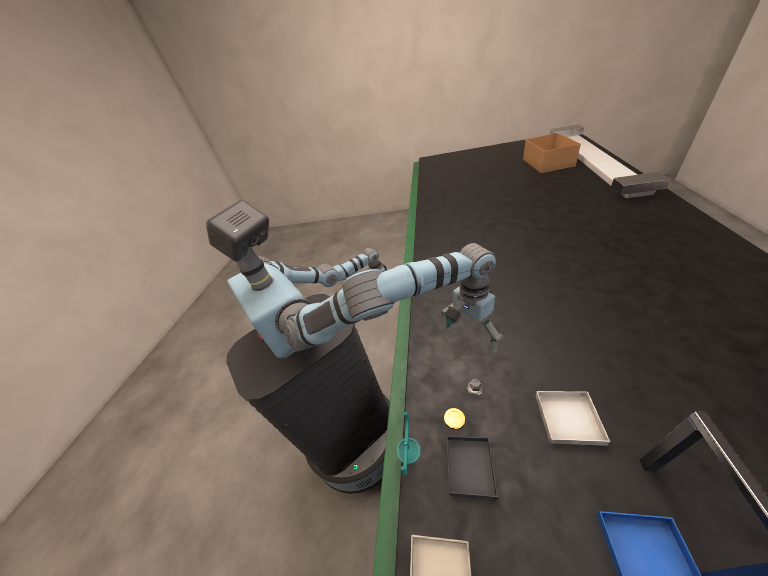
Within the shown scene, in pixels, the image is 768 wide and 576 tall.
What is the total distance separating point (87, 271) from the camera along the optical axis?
2.201m

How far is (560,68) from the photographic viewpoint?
2.637 meters

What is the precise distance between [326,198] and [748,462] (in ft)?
12.745

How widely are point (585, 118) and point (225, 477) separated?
4.317m

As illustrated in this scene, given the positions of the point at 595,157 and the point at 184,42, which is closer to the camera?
the point at 595,157

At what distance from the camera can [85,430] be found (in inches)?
82.45

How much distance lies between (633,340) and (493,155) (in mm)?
1879

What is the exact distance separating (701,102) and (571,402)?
3.795 metres

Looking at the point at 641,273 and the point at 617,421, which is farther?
the point at 641,273

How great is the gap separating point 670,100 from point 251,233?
4.056 meters

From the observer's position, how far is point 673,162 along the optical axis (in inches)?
120.02

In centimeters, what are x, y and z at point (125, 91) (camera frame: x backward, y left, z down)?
(-257.1, 237.4, -180.5)

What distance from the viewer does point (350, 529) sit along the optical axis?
4.427 feet

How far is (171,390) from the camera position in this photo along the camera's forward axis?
221.8cm

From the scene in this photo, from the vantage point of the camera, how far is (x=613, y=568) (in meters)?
0.548

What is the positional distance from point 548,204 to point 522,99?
1.963 metres

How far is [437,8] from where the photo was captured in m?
2.462

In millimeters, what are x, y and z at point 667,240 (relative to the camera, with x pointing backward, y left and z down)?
(-1181, -1196, -200)

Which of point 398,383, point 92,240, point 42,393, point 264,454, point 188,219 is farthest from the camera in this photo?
point 188,219

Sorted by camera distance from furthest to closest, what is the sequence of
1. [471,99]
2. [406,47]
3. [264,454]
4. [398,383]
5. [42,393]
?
1. [471,99]
2. [406,47]
3. [42,393]
4. [264,454]
5. [398,383]

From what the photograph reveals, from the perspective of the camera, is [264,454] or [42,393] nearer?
[264,454]

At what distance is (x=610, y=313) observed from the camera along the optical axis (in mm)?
974

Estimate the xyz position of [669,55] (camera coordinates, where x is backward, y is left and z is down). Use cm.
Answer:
(-249.7, -254.6, -207.3)
